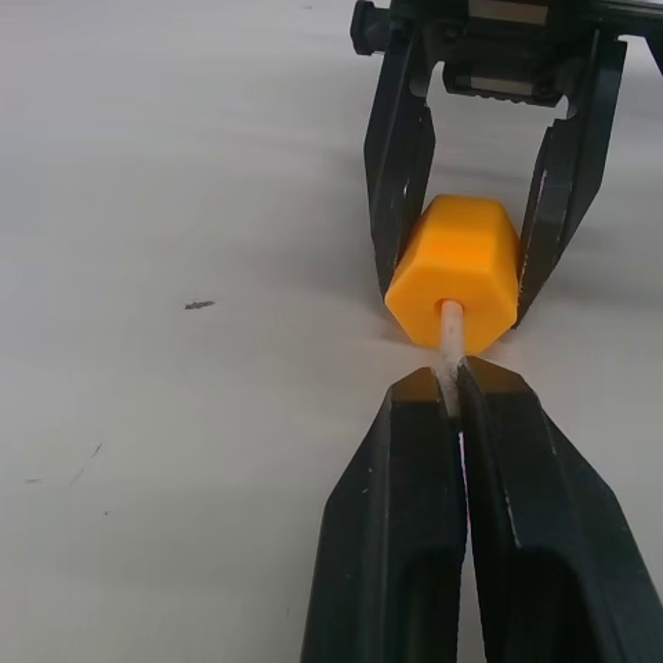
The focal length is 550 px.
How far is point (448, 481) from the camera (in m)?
0.063
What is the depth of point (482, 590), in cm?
6.9
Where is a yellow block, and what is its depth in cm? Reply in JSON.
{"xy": [456, 270], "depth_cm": 12.3}
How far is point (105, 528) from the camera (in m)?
0.107
